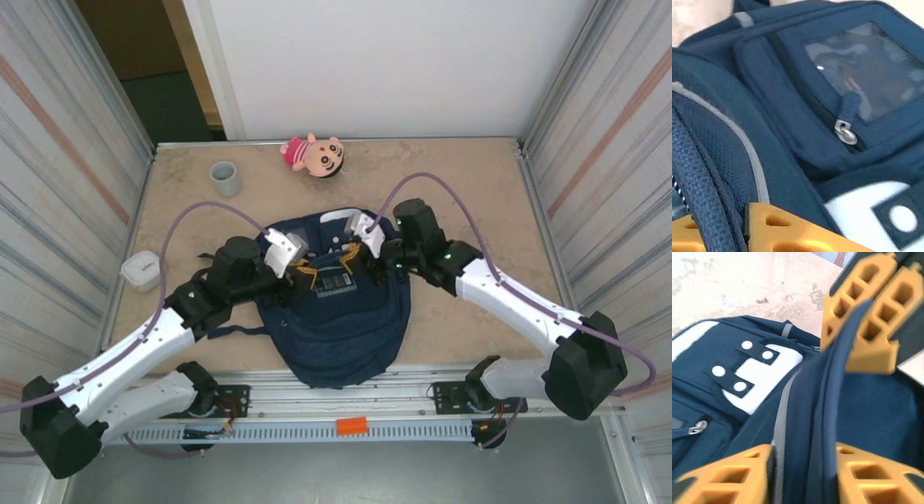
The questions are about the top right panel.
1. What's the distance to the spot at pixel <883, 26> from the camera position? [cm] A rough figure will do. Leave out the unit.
32
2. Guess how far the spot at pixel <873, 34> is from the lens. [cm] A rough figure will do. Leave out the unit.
31
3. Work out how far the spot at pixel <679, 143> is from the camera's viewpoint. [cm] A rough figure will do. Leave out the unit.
6
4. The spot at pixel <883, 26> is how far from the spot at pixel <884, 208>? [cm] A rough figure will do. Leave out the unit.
17
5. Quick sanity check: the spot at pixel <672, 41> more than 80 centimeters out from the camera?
No
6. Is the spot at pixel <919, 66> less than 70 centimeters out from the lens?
Yes
